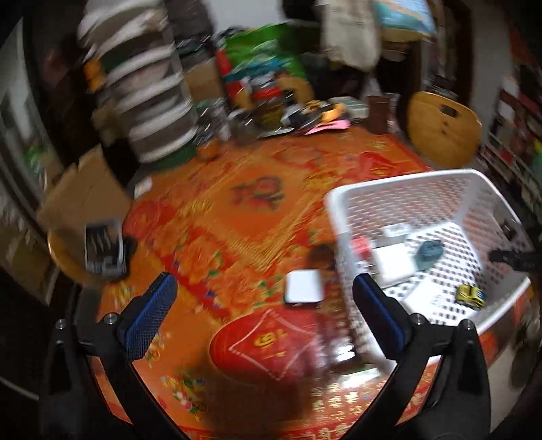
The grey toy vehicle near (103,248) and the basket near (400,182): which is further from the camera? the grey toy vehicle
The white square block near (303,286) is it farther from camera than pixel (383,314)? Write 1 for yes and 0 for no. 1
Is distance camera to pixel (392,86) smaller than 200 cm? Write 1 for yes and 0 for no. 1
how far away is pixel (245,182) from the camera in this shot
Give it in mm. 502 mm
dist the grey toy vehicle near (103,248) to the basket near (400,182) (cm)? 54.5 cm
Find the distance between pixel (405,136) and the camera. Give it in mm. 922 mm
